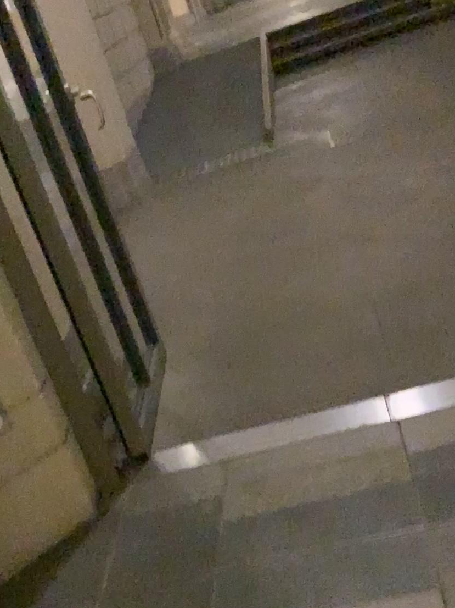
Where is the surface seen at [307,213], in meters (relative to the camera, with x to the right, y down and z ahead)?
(0.43, -0.48, 4.74)

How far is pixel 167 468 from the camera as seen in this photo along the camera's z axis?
260 centimetres

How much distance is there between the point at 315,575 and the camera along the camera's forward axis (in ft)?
6.38

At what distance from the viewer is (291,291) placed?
3.70 m

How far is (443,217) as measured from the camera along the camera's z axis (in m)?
3.95

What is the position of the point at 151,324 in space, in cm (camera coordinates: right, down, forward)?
(-32, 9, 365)

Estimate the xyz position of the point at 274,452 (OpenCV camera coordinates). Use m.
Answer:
(0.14, 0.43, 2.52)

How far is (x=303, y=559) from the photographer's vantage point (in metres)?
2.01

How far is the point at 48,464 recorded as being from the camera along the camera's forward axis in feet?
7.84

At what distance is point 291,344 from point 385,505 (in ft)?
3.71

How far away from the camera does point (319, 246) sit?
4150 millimetres

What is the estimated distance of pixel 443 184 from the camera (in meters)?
4.41

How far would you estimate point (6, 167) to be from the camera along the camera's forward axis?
7.89 ft
